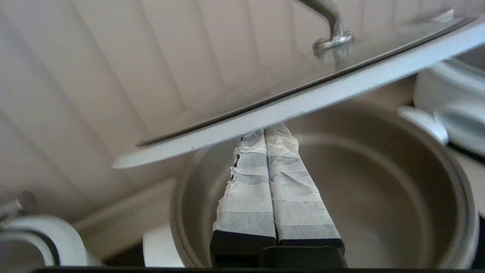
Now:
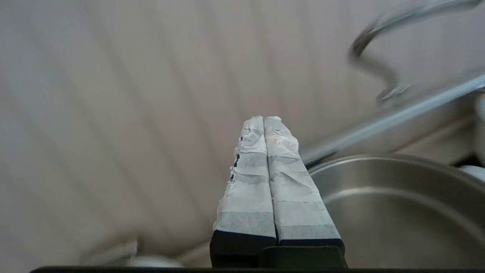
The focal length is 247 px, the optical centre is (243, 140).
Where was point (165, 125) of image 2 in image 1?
[43, 53]
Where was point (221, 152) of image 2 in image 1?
[131, 94]
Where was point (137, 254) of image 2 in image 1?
[19, 216]
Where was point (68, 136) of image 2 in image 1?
out of view
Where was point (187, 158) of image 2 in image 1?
[85, 100]
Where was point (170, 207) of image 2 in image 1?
[73, 161]
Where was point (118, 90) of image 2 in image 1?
out of view
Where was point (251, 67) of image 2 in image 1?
out of view
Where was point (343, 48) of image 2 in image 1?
out of view
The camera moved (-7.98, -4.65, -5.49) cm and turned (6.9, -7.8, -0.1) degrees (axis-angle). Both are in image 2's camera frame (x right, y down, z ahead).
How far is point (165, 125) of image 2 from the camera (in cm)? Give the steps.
In image 1: (43, 53)
Lens distortion: small
With the camera's turn undone = (43, 53) rotated by (-6.9, 7.8, 0.1) degrees = (99, 91)
Parallax in x = 99 - 165 = -66 px
Pixels from centre = 99 - 243 = -144 px
Depth = (focal length * move right - pixels from centre * move ahead) / parallax = (247 * (-7.98) - (-144) * (-5.49)) / (-66) = (-1971.06 - 790.56) / (-66) = -2761.62 / (-66) = 41.8 cm
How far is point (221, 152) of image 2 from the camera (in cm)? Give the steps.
In image 1: (131, 94)
Lens distortion: small
With the camera's turn undone = (131, 94) rotated by (-6.9, 7.8, 0.1) degrees = (171, 126)
Parallax in x = 171 - 221 = -50 px
Pixels from centre = 171 - 243 = -72 px
Depth = (focal length * move right - pixels from centre * move ahead) / parallax = (247 * (-7.98) - (-72) * (-5.49)) / (-50) = (-1971.06 - 395.28) / (-50) = -2366.34 / (-50) = 47.3 cm
